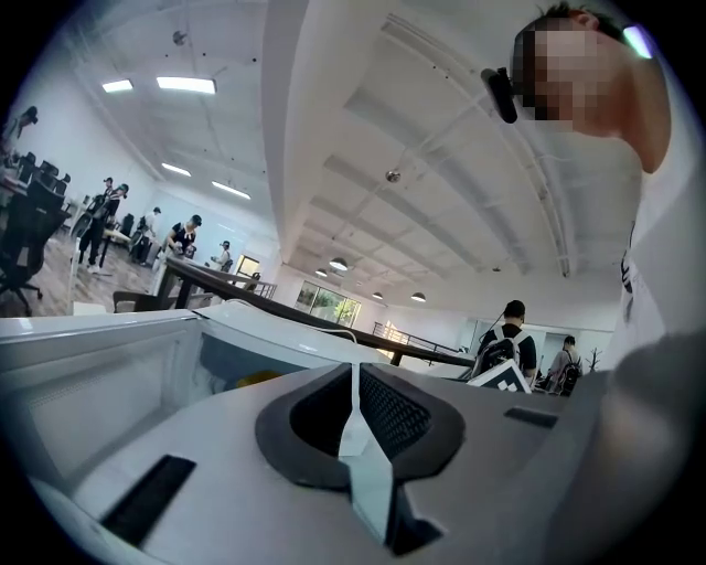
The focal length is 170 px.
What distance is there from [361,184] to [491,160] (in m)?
2.452

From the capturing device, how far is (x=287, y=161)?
4.576ft

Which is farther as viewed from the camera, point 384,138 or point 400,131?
point 384,138

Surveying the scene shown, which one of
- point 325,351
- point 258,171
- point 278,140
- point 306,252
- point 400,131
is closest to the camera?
point 325,351

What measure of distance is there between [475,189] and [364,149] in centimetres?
209.3

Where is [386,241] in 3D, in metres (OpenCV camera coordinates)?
(0.983, -1.251, 4.969)

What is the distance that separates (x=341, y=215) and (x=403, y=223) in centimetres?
177.3

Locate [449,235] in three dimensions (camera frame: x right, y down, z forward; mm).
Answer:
(2487, -1214, 3939)

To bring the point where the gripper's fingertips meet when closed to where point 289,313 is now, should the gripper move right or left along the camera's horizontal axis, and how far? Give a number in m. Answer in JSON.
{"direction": "left", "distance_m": 0.340}

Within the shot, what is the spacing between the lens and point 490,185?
2.100 meters

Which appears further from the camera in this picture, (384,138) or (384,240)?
(384,240)

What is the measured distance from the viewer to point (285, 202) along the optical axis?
2.159 m

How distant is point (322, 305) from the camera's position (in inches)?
239.43

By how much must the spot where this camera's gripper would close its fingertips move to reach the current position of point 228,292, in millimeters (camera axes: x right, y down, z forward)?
(-658, 4, 632)

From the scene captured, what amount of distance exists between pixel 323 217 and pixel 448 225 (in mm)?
3597

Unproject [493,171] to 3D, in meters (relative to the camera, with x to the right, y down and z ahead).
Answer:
(2.153, -1.711, 1.844)

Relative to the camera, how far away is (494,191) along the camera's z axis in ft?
7.048

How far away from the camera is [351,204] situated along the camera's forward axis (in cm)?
423.1

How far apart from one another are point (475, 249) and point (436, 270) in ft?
5.805

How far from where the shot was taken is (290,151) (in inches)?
51.71

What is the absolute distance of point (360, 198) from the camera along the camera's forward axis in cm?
386.9

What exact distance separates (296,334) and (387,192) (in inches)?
148.83

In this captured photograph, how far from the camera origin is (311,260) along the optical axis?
6473mm

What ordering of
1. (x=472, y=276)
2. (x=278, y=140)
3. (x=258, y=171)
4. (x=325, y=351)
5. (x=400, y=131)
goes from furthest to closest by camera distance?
1. (x=472, y=276)
2. (x=258, y=171)
3. (x=400, y=131)
4. (x=278, y=140)
5. (x=325, y=351)

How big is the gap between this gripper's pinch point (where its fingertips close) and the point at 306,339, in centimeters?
33.6

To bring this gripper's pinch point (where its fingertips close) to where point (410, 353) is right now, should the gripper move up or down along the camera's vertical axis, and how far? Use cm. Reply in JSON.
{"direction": "down", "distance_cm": 48.9}
